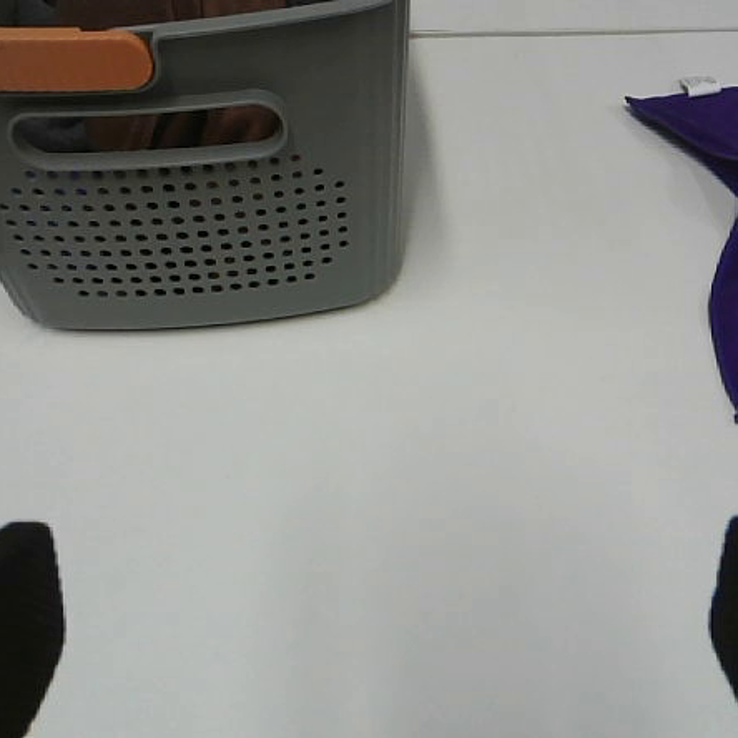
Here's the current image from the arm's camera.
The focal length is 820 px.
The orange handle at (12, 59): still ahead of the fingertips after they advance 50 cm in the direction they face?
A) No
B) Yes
A
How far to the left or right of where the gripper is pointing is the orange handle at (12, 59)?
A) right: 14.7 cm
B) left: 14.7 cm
B
